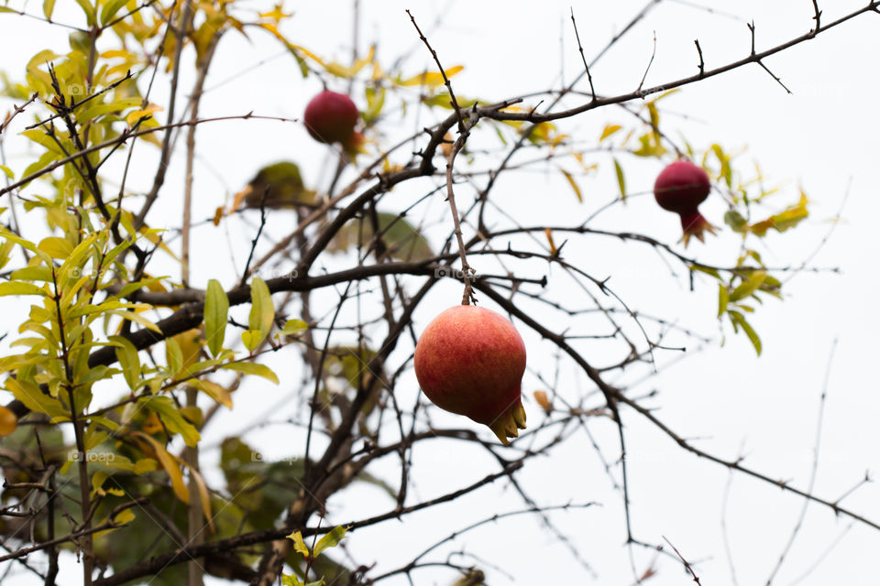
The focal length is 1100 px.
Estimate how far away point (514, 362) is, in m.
0.656
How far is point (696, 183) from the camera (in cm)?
99.4
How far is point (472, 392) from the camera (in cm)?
65.3
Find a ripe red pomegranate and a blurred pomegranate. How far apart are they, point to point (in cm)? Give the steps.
Ripe red pomegranate: at (475, 367), depth ~ 64.9 cm
Blurred pomegranate: at (685, 196), depth ~ 99.9 cm
Difference across the image ~ 24.0 cm
Depth difference = 99.9 - 64.9 = 35.0 cm
Total distance = sqrt(difference across the image**2 + depth difference**2) = sqrt(24.0**2 + 35.0**2) = 42.4 cm
